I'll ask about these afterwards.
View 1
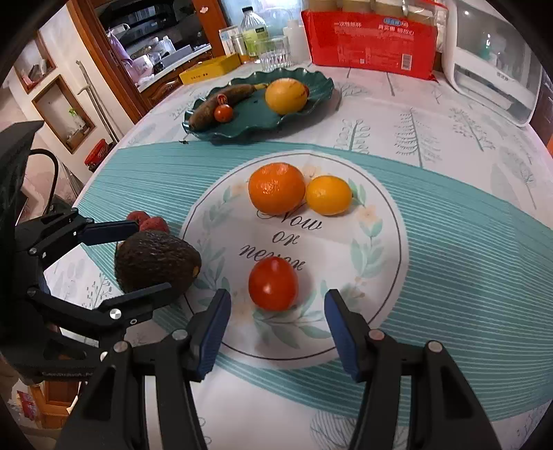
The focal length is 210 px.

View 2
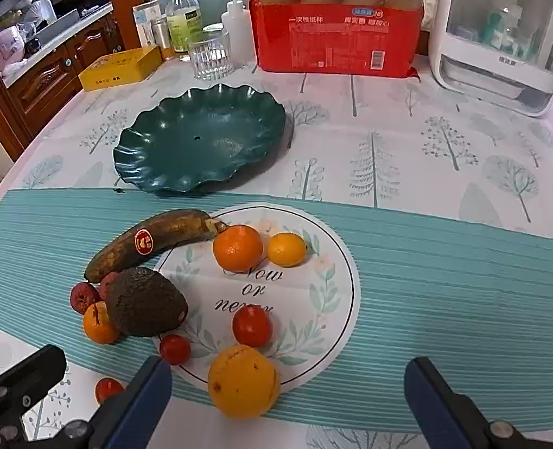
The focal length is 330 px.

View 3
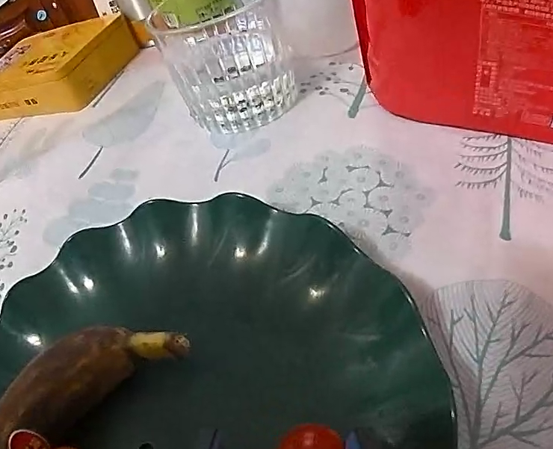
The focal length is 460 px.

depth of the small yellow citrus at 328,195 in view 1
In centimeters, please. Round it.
Around 15 centimeters

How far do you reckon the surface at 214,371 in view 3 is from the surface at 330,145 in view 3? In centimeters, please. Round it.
Around 15 centimeters

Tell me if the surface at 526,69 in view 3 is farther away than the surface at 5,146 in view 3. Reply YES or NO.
NO

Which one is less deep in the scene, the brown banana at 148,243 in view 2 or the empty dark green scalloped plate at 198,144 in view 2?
The brown banana

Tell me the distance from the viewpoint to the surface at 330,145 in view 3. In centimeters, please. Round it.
Around 27 centimeters

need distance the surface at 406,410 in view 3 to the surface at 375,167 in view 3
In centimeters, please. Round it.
Around 15 centimeters

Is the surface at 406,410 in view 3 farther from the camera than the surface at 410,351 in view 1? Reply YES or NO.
YES

